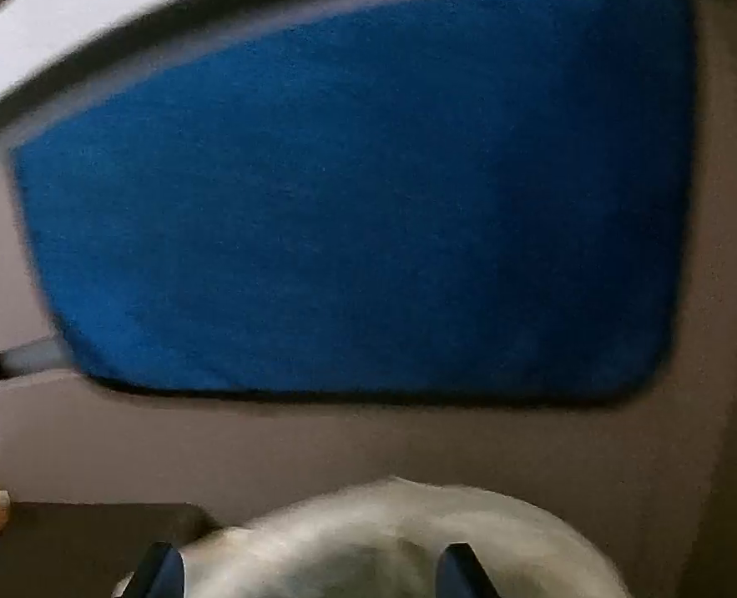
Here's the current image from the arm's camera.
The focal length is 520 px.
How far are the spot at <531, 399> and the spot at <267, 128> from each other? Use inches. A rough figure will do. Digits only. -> 8
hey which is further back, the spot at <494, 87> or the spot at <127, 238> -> spot at <127, 238>
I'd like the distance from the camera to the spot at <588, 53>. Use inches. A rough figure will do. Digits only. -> 8
